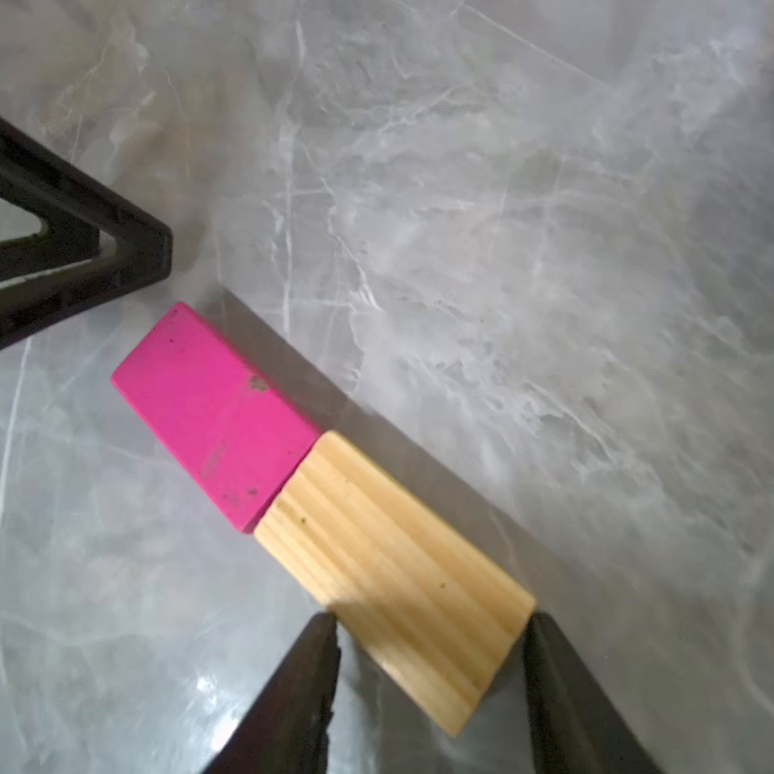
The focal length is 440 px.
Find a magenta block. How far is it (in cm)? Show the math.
Location: (215, 411)
Opposite edges: (175, 458), (258, 370)
Size in the image = √((258 − 175)² + (458 − 370)²) = 121 px
Actual size ≈ 2.9 cm
Depth = focal length × actual size ÷ size in the image = 440 × 2.9 ÷ 121 = 10.5 cm
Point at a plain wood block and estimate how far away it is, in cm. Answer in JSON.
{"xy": [397, 567], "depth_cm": 9.3}
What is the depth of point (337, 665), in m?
0.096
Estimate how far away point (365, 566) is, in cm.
9.4
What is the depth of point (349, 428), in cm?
12.1
